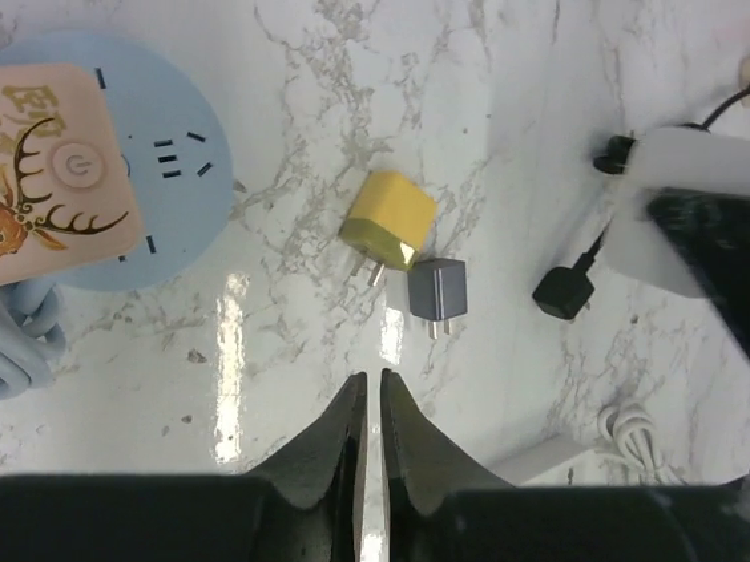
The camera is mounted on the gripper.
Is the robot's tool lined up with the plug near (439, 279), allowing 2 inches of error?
no
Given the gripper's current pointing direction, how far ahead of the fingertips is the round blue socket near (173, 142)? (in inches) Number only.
4.5
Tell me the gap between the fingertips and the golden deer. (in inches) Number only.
4.4
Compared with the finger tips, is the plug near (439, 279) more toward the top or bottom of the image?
top
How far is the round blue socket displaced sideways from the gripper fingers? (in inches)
left: 3.3
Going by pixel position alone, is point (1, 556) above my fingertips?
no
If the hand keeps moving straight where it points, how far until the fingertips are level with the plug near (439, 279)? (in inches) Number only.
5.3
